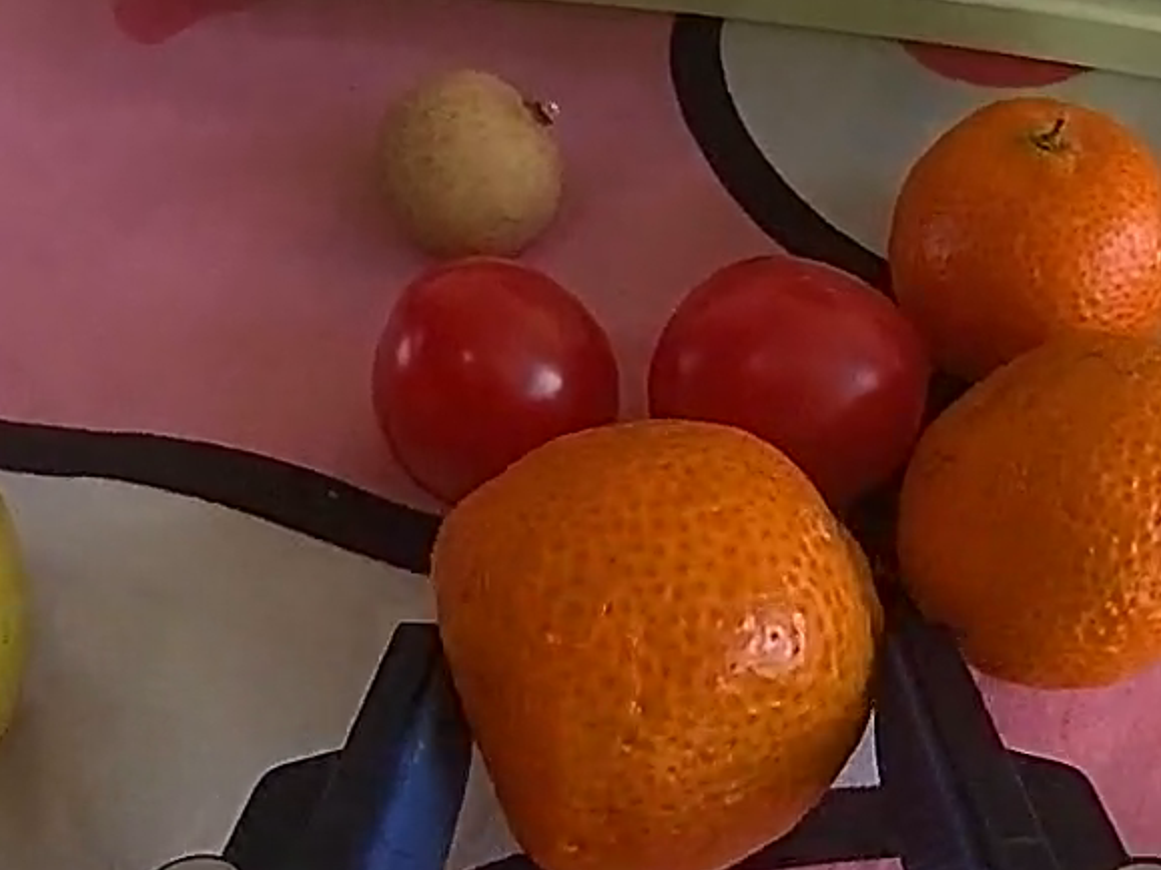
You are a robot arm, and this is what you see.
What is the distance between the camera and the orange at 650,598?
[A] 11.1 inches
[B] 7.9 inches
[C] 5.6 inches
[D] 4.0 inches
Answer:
D
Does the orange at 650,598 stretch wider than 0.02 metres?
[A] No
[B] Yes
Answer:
B
